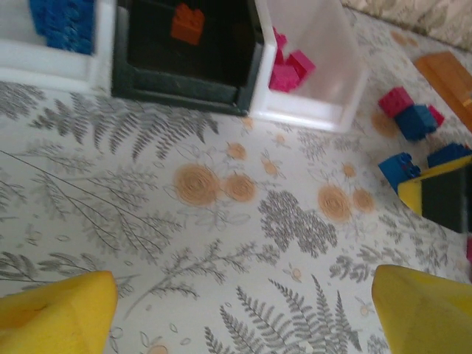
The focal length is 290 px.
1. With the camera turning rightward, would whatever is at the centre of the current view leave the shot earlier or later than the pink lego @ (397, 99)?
earlier
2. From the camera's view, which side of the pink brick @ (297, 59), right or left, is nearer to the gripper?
left
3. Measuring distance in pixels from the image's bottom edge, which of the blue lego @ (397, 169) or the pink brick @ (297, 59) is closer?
the blue lego
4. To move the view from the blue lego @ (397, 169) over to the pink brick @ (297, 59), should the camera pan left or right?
left
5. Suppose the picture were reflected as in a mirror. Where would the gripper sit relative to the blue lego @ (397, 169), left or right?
right
